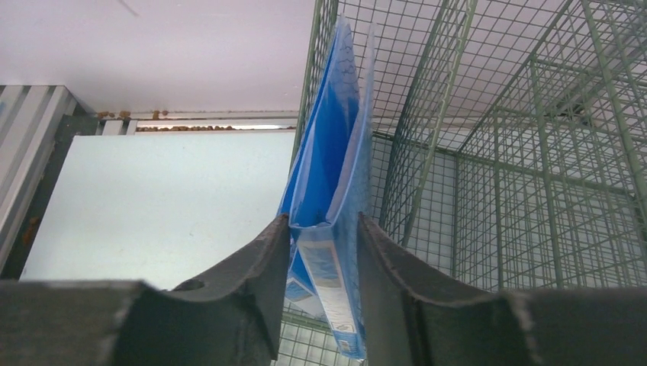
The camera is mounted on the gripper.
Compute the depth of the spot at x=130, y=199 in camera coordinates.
around 14.0 inches
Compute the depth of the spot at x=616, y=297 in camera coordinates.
around 1.3 inches
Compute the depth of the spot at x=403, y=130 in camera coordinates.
around 15.2 inches
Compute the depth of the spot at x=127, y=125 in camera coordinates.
around 17.2 inches
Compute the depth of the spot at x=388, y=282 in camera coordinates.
around 3.0 inches
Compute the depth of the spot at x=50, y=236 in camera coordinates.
around 13.0 inches
